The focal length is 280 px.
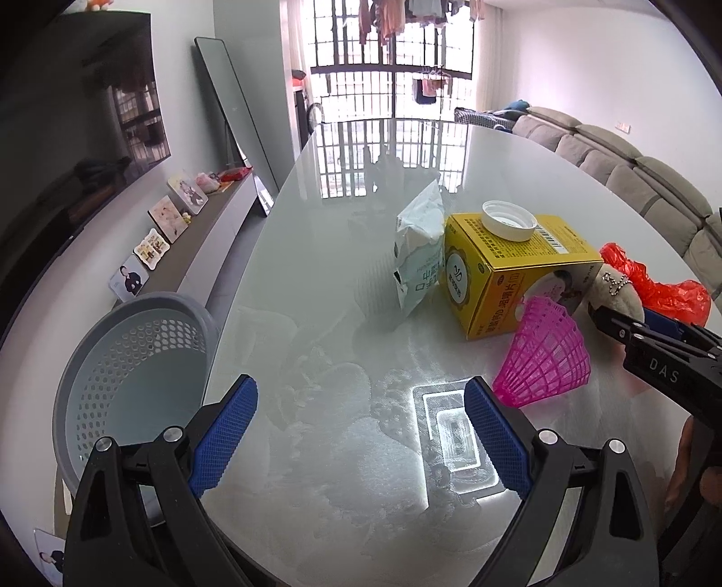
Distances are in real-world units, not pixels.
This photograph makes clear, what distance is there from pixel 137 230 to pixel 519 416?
1319mm

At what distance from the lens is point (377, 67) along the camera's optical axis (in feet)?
8.945

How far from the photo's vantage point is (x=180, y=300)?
0.255 meters

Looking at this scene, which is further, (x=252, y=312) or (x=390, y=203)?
(x=390, y=203)

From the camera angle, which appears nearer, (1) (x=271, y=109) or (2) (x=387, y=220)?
(2) (x=387, y=220)

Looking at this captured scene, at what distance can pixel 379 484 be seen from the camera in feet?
0.413

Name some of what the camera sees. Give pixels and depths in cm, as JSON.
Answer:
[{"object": "grey perforated bin", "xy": [131, 375], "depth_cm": 28.8}, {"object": "white wipes pack", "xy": [420, 252], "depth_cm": 17.1}, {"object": "box", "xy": [510, 266], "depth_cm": 14.4}]

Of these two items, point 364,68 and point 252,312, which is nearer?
point 252,312

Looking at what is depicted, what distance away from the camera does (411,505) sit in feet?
0.381

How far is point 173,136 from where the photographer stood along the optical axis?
1.039 m

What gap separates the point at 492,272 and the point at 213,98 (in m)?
2.187

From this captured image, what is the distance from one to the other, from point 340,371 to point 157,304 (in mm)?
255

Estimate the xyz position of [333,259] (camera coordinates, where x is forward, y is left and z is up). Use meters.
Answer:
(0.261, 0.026, 0.041)

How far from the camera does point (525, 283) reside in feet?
0.502

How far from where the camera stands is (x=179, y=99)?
3.280 feet

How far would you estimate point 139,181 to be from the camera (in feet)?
2.734

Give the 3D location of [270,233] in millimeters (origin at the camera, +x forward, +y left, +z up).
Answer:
(303, 105, 81)

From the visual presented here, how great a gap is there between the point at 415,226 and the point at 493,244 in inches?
2.03
